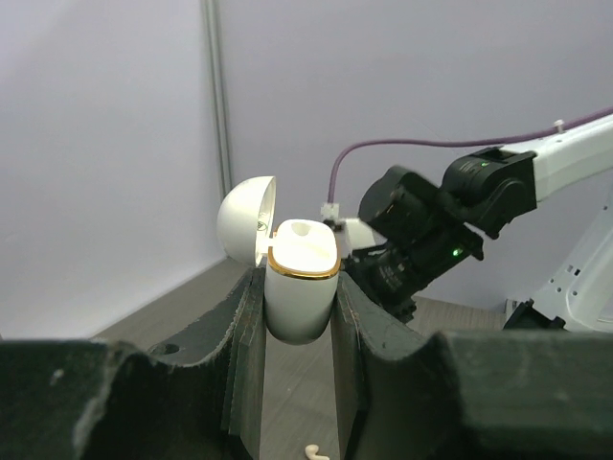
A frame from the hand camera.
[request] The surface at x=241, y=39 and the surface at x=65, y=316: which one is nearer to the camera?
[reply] The closer one is the surface at x=65, y=316.
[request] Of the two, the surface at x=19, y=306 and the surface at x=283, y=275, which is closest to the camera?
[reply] The surface at x=283, y=275 is closer.
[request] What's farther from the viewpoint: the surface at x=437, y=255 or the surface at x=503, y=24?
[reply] I'd go with the surface at x=503, y=24.
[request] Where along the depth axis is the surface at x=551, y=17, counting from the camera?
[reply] Depth: 61.6 cm.
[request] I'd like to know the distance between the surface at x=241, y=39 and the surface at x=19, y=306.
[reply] I get 72.5 cm.
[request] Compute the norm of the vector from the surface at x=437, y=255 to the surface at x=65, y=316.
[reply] My estimate is 68.9 cm.
